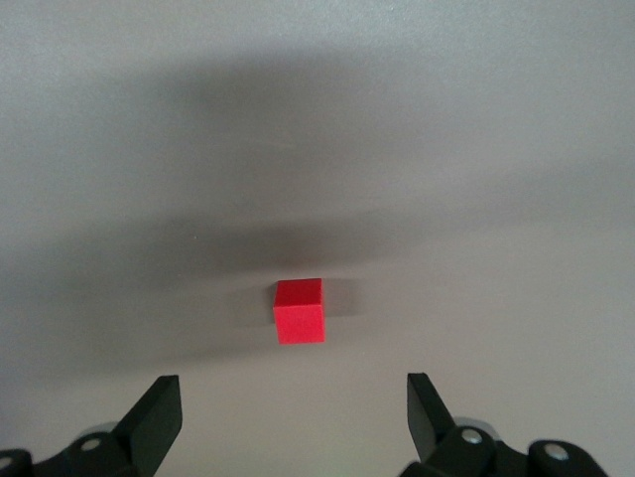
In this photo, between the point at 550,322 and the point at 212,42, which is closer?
the point at 212,42

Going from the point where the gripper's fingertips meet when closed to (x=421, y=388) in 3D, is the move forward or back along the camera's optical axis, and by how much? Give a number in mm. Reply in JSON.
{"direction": "back", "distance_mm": 31}

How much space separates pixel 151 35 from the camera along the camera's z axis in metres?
0.225

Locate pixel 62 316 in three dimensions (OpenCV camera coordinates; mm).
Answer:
(-216, 64, 319)

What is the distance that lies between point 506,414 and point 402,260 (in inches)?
8.40

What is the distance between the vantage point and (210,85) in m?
0.238

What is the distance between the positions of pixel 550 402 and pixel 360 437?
0.188m

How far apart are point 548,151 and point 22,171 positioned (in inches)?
14.17

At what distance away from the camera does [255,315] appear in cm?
32.0

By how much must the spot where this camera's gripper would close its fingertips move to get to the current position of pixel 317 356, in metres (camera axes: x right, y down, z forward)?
(0.009, 0.043, 0.176)

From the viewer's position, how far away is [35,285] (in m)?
0.305

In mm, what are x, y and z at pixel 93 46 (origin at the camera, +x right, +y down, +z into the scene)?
(-135, -116, 228)

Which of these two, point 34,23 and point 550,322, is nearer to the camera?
point 34,23

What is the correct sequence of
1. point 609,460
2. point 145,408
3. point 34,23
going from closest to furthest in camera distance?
1. point 145,408
2. point 34,23
3. point 609,460

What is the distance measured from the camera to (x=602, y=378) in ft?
1.160

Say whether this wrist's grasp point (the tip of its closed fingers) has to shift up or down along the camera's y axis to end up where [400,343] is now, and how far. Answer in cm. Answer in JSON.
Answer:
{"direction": "down", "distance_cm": 3.0}

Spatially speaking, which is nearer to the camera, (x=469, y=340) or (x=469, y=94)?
(x=469, y=94)

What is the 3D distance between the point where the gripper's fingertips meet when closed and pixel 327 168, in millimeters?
148

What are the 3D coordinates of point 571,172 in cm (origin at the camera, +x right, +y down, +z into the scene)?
(17.4, -4.7, 26.4)

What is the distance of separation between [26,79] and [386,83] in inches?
8.79

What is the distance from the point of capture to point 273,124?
0.249 meters

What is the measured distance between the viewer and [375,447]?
0.398 metres

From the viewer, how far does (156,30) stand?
224mm

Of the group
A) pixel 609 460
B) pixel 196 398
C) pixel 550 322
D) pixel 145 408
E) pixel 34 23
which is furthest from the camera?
pixel 609 460

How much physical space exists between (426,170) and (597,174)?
0.121m

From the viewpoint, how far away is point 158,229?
28.3cm

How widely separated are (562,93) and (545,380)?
0.842 feet
